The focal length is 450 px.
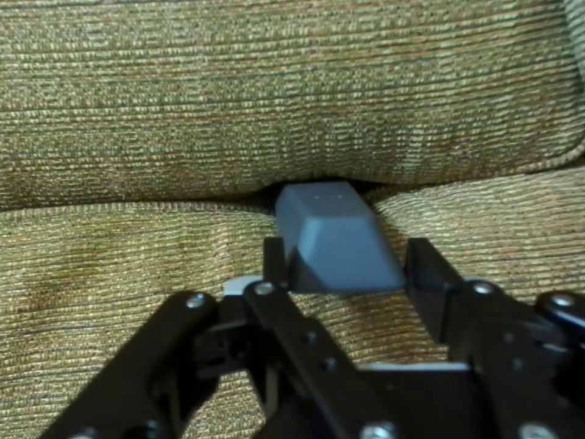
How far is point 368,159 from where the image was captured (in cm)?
23.0

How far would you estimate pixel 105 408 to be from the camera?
0.261 ft

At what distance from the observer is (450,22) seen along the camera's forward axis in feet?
0.651

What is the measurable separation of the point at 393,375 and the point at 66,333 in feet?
0.559

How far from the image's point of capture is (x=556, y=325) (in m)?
0.118

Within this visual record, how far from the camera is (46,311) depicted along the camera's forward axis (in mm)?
204

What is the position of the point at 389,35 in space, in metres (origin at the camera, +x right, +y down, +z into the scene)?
(0.041, -0.079, 0.196)

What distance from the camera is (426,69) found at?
0.667 ft

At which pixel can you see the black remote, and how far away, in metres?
[340,244], 0.164 metres

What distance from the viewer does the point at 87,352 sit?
0.205m

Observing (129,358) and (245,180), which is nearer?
(129,358)

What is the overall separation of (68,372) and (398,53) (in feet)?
0.690

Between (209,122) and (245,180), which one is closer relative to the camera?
(209,122)

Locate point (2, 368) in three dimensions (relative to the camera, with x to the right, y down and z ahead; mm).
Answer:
(-136, 70, 201)

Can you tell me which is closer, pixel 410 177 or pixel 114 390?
pixel 114 390

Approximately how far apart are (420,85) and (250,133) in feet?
0.261

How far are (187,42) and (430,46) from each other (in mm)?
105

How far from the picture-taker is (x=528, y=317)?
12.3cm
